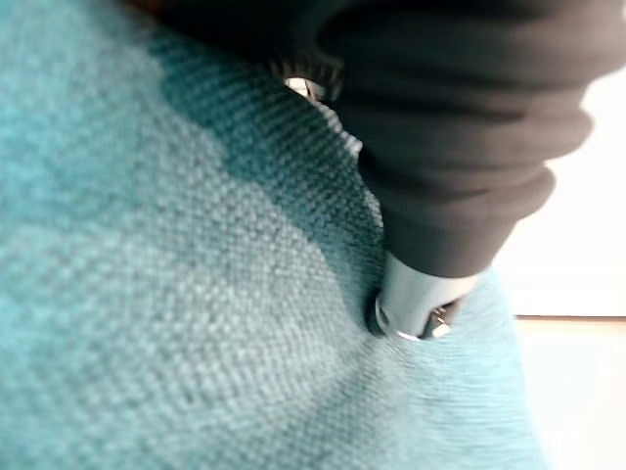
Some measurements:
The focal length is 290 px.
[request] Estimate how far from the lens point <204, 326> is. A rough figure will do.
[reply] around 65 millimetres
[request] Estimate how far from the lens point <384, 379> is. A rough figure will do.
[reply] around 103 millimetres
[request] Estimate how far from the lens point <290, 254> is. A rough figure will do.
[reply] around 82 millimetres
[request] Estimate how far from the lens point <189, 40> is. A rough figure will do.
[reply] around 76 millimetres
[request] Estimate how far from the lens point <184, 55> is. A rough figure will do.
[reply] around 74 millimetres
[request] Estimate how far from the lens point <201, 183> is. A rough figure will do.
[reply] around 72 millimetres
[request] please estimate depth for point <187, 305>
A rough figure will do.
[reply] around 64 millimetres
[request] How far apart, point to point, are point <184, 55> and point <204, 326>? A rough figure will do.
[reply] around 65 millimetres
